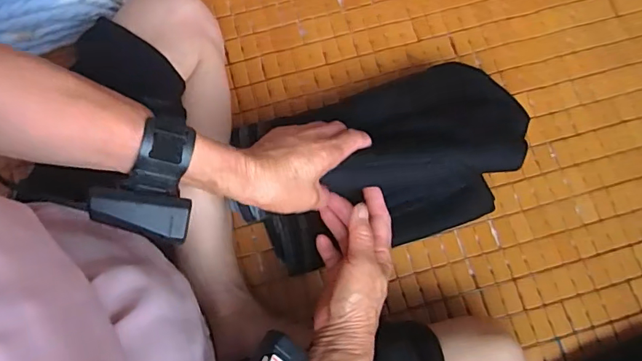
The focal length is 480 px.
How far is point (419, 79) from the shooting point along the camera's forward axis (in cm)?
52.7

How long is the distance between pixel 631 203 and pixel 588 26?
0.241m

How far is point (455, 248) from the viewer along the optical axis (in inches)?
21.55

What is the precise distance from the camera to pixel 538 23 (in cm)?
63.3

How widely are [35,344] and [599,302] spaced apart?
0.537 m

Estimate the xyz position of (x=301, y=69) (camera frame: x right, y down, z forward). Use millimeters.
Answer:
(-25, -142, 613)

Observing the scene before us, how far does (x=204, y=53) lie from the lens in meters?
0.513

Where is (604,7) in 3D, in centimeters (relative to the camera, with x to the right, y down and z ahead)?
(37.8, -23.1, 64.1)

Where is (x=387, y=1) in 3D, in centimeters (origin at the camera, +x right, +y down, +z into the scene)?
(8.8, -23.8, 64.0)

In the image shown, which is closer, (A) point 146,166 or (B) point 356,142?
(A) point 146,166

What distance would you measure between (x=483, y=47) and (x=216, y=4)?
14.01 inches

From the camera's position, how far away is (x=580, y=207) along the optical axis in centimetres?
55.8

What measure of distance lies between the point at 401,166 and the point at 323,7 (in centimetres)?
30.1

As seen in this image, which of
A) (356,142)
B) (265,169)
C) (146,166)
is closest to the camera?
(146,166)

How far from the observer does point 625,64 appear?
24.24 inches

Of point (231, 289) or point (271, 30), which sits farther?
point (271, 30)

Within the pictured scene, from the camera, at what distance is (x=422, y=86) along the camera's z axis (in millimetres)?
513

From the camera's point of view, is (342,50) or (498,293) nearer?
(498,293)

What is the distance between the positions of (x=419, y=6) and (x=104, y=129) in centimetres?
46.3

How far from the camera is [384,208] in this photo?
444 millimetres

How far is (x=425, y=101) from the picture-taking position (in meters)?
0.493

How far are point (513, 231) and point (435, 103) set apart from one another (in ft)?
0.599

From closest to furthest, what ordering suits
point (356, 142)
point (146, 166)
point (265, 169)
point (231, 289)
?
point (146, 166), point (265, 169), point (356, 142), point (231, 289)
